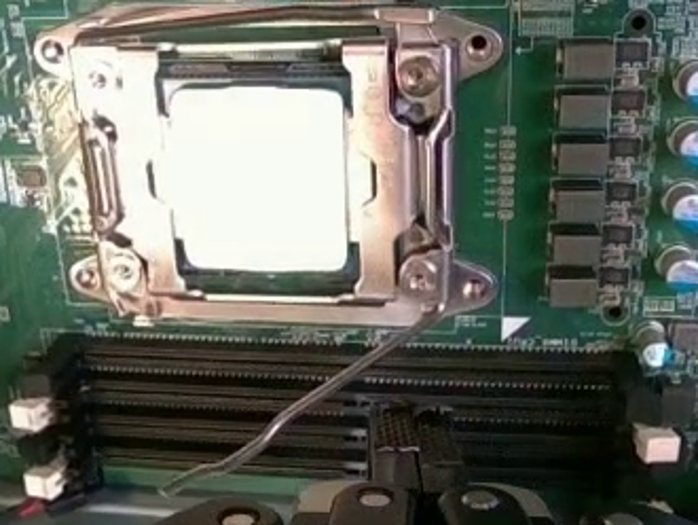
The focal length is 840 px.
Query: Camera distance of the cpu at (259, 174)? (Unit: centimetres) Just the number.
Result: 18.3
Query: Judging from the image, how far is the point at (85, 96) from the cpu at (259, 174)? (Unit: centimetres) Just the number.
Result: 4.3
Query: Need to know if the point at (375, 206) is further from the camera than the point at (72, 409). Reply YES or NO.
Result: NO
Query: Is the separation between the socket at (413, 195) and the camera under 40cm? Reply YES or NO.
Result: YES
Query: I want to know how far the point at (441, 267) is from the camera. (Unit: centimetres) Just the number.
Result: 19.0
